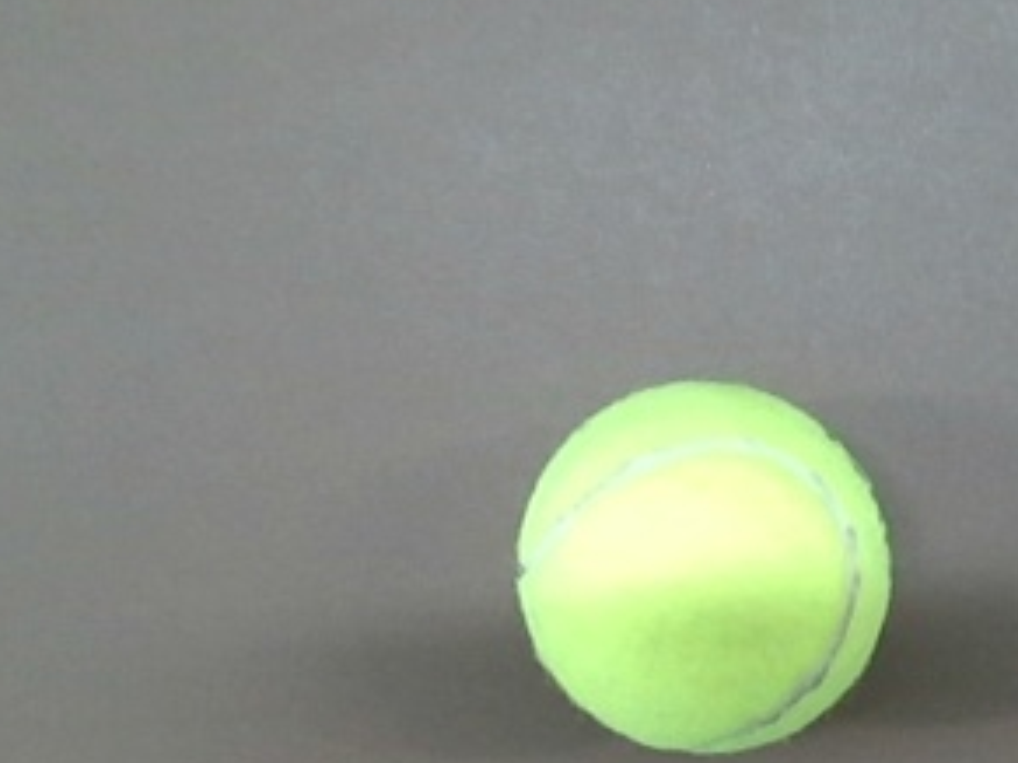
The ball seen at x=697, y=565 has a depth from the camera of 22 centimeters.
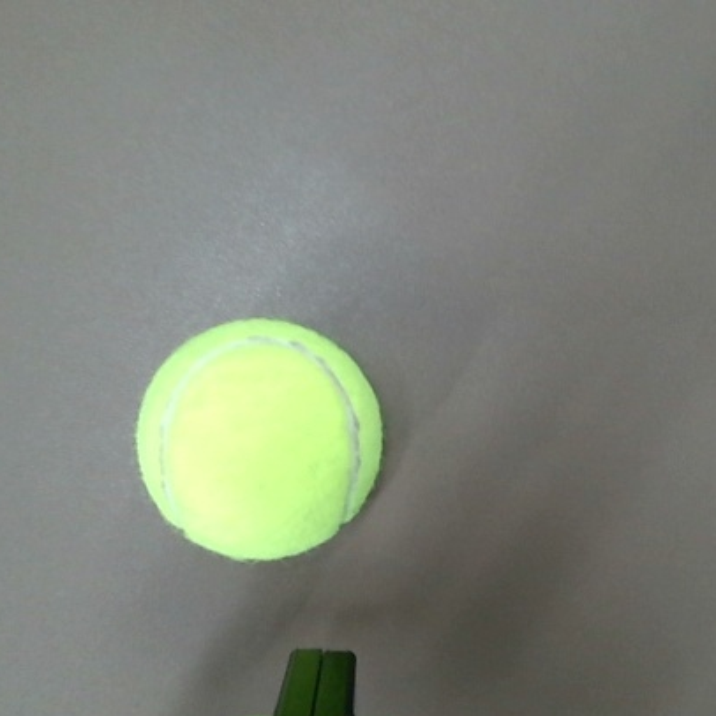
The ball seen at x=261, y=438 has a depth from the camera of 17 centimeters.
